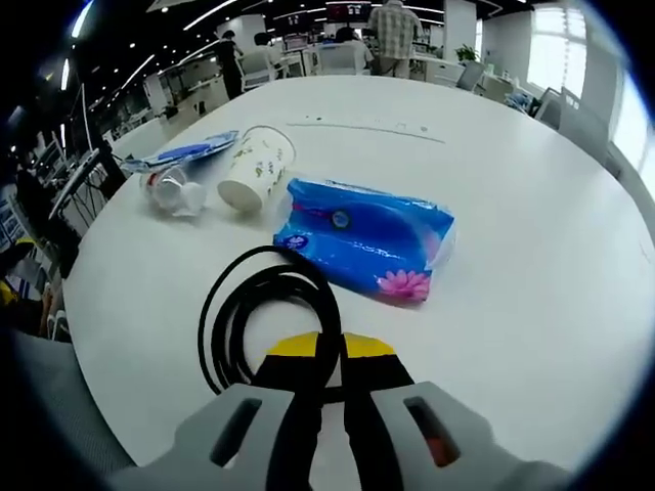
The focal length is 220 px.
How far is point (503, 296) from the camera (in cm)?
13.1
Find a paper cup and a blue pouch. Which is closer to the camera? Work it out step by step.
Paper cup: at (262, 158), depth ≈ 19.7 cm
Blue pouch: at (374, 240), depth ≈ 15.6 cm
Compare the depths: 15.6 < 19.7
Answer: blue pouch
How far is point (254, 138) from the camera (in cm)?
20.1
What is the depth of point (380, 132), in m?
0.310
